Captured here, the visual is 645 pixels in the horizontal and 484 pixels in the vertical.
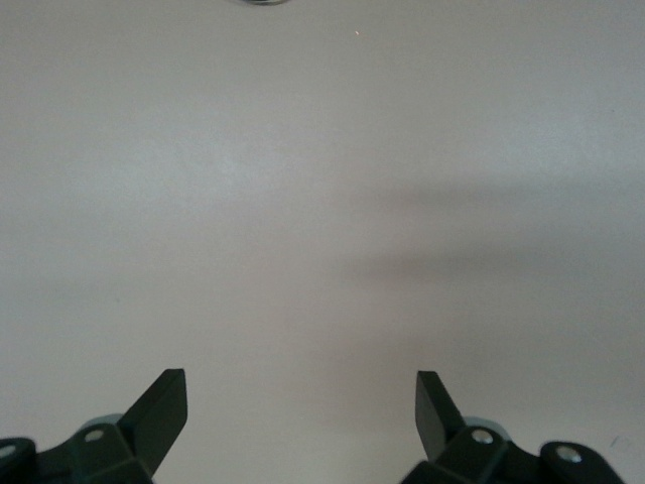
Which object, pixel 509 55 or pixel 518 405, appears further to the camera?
pixel 518 405

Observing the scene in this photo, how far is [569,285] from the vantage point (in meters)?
0.538

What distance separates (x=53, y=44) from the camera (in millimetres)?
518

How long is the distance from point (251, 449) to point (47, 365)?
33.4 cm

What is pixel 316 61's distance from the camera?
1.660ft

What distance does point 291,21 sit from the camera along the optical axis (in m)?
0.502

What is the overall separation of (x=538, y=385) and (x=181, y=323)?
52.7 cm

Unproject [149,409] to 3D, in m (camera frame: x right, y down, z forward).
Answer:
(-0.052, 0.048, 0.116)

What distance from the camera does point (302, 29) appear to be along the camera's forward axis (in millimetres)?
503

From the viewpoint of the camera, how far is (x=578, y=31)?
487mm

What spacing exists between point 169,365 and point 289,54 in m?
0.500

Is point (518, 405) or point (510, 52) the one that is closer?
point (510, 52)

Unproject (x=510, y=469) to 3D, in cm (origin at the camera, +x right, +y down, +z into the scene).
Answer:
(4.4, 5.3, 9.2)

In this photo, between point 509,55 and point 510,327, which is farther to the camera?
point 510,327

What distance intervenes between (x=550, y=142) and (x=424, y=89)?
0.586ft

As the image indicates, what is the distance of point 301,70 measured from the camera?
0.508m

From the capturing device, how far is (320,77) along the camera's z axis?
0.508 m

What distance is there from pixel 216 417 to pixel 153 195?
343 mm

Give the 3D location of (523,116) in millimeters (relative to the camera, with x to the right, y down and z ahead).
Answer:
(257, -170, 504)

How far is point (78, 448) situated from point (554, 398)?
2.091ft

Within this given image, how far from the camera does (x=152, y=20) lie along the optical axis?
50.9cm
